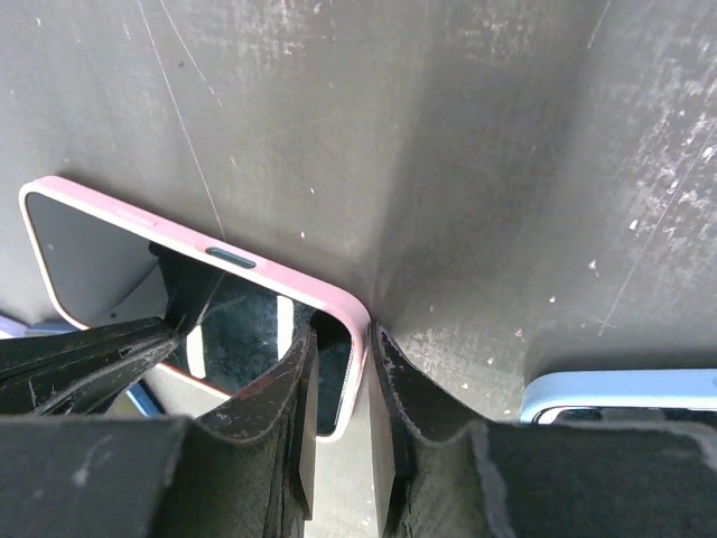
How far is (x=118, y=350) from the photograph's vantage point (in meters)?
0.15

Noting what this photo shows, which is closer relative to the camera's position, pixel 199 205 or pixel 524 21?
pixel 524 21

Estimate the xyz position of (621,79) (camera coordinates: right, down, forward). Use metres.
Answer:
(0.052, -0.038, 0.085)

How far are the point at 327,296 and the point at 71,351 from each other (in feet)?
0.28

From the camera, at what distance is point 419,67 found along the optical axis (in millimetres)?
99

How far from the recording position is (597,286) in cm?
10.9

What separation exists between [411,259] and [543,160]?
4.4 centimetres

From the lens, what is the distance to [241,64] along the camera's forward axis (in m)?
0.12

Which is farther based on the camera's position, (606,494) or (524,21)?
(524,21)

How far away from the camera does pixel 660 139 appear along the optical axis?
0.09 metres

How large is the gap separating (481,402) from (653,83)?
0.10m

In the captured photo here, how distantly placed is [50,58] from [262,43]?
3.23 inches

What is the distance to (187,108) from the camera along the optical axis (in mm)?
130

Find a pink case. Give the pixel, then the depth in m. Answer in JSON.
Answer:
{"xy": [325, 294], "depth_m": 0.142}

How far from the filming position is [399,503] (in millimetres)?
61

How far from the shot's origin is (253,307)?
15.2 cm

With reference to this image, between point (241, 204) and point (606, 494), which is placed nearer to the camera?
point (606, 494)

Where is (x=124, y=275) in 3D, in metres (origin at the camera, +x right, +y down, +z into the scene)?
(-0.092, 0.001, 0.172)
